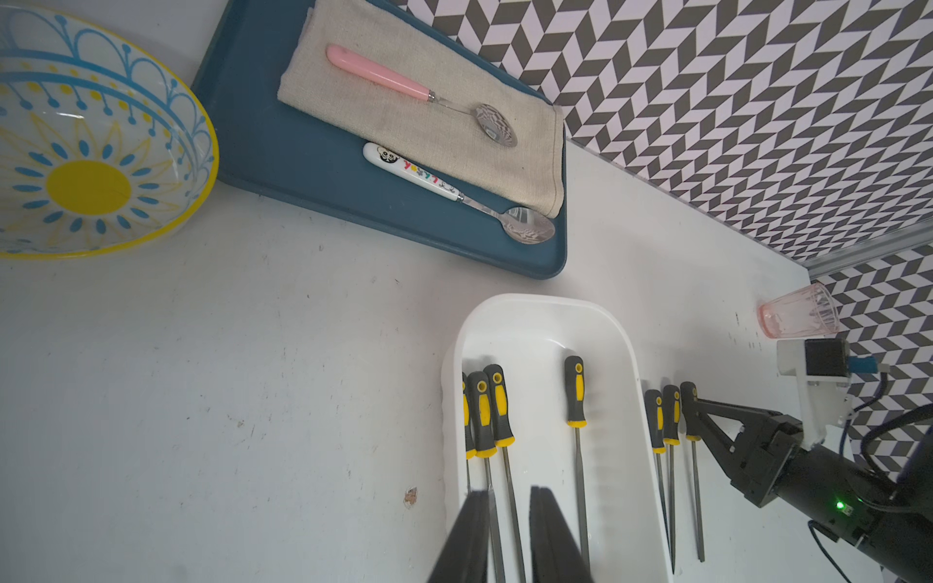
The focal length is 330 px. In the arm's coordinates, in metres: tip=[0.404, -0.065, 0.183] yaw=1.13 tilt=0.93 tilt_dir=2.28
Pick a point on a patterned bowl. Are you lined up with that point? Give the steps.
Patterned bowl: pixel (101, 151)
Where the gripper would land if lowered straight down: (374, 456)
Offset right in the picture ≈ -0.187 m
Offset up in the picture ≈ 0.175 m
Picture right, in the arm's axes = (cos(yaw), sin(yaw)) = (cos(1.13), sin(1.13)) = (0.427, 0.904)
Picture up, in the arm's axes = (-sin(yaw), cos(yaw)) = (-0.904, 0.427)
Move = offset right × picture right + offset up × picture up = -0.187 × (0.427, 0.904) + 0.175 × (-0.904, 0.427) = (-0.238, -0.094) m
Target = tip + move = (0.404, -0.065) + (-0.238, -0.094) = (0.166, -0.159) m
Length of the move = √((-0.238)² + (-0.094)²) = 0.256 m
Lined up (within 0.02 m)? 0.256 ≥ 0.02, so no
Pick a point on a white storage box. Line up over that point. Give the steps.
White storage box: pixel (534, 312)
Where the gripper would land if lowered straight down: (374, 456)
Offset right in the picture ≈ 0.122 m
Offset up in the picture ≈ 0.110 m
Picture right, in the arm's axes = (cos(yaw), sin(yaw)) = (cos(1.13), sin(1.13)) = (0.427, 0.904)
Picture up, in the arm's axes = (-sin(yaw), cos(yaw)) = (-0.904, 0.427)
Move = offset right × picture right + offset up × picture up = 0.122 × (0.427, 0.904) + 0.110 × (-0.904, 0.427) = (-0.047, 0.157) m
Target = tip + move = (0.404, -0.065) + (-0.047, 0.157) = (0.357, 0.092) m
Length of the move = √((-0.047)² + 0.157²) = 0.164 m
Lined up before moving (within 0.02 m)? 0.164 ≥ 0.02, so no
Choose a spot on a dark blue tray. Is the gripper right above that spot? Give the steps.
Dark blue tray: pixel (263, 151)
Where the gripper would land if lowered straight down: (374, 456)
Offset right in the picture ≈ -0.108 m
Offset up in the picture ≈ 0.210 m
Picture right, in the arm's axes = (cos(yaw), sin(yaw)) = (cos(1.13), sin(1.13)) = (0.427, 0.904)
Picture up, in the arm's axes = (-sin(yaw), cos(yaw)) = (-0.904, 0.427)
Move = offset right × picture right + offset up × picture up = -0.108 × (0.427, 0.904) + 0.210 × (-0.904, 0.427) = (-0.236, -0.008) m
Target = tip + move = (0.404, -0.065) + (-0.236, -0.008) = (0.168, -0.073) m
Length of the move = √((-0.236)² + (-0.008)²) = 0.236 m
Lined up (within 0.02 m)? 0.236 ≥ 0.02, so no
